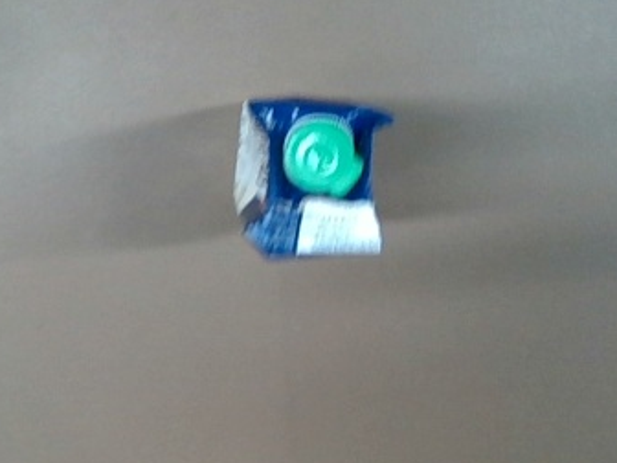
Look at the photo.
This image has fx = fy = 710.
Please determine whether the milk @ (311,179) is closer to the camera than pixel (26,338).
yes
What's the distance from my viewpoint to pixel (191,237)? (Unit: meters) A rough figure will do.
0.53
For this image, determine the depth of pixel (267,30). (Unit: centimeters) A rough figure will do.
51
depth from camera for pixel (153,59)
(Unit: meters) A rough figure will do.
0.51
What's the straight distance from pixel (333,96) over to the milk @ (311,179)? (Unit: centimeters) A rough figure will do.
21
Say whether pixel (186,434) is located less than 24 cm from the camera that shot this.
no
